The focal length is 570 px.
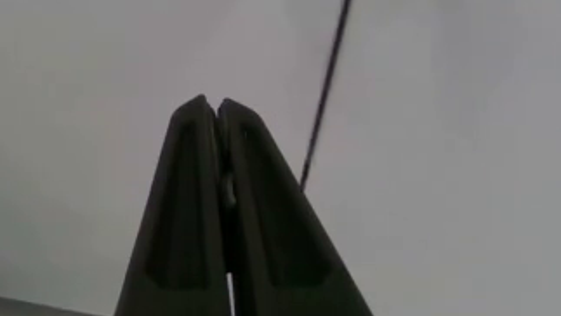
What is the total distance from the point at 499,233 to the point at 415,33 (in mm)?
214

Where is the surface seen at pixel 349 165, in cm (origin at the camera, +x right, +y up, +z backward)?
(4.8, -0.6, -43.0)

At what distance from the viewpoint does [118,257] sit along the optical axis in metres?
0.546

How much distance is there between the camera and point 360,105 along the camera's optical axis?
385mm

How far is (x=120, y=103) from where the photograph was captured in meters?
0.390

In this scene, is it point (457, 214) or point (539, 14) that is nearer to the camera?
point (539, 14)

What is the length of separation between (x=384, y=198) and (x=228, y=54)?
0.180 m

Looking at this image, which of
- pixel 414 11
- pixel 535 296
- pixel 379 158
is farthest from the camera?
pixel 535 296

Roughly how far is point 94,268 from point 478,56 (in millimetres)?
414

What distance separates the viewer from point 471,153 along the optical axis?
41.6 cm

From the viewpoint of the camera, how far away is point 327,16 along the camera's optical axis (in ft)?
1.095

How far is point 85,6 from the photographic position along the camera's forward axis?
1.077ft

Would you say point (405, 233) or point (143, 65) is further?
point (405, 233)

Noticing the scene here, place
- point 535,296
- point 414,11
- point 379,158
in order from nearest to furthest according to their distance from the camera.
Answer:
point 414,11, point 379,158, point 535,296

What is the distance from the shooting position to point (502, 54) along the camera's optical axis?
0.352 m

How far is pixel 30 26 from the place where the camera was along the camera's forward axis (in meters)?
0.340

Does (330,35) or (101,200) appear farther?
(101,200)

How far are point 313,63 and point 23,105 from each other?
21.5 cm

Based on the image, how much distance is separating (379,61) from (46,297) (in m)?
0.479

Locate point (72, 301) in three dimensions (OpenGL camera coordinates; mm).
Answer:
(-242, -168, -623)

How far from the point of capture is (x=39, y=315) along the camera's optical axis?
0.701 m

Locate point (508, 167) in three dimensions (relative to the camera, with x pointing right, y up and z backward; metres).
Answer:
(0.155, -0.006, -0.425)

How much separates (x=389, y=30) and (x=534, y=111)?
11.5cm
